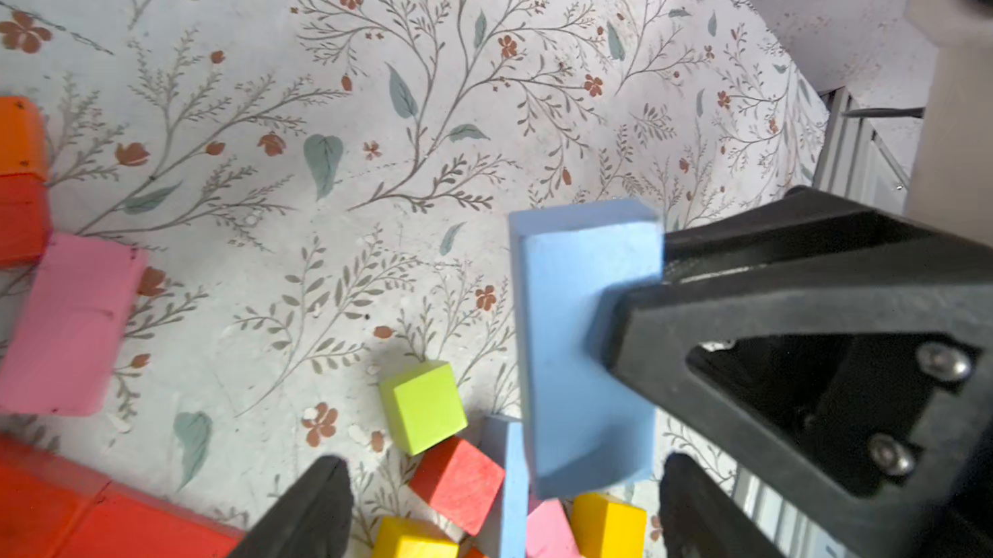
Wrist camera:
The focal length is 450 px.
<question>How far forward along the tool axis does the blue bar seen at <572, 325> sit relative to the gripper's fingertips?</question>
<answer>0.011 m.</answer>
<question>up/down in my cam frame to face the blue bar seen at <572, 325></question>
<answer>Up.</answer>
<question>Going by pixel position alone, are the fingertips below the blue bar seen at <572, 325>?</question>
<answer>Yes.</answer>
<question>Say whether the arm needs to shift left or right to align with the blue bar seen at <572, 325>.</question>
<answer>Right.</answer>
